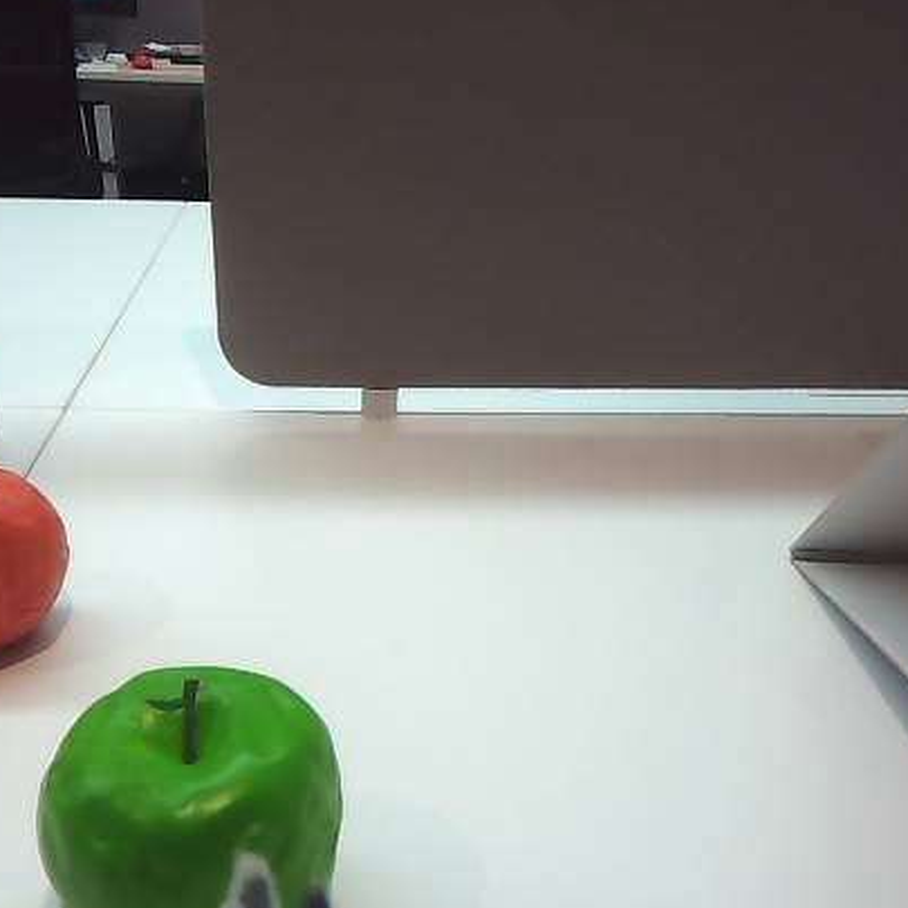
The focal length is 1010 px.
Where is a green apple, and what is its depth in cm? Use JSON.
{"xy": [187, 819], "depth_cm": 24.2}
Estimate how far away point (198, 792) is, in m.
0.247
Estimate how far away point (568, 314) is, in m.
0.627
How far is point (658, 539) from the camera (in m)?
0.515
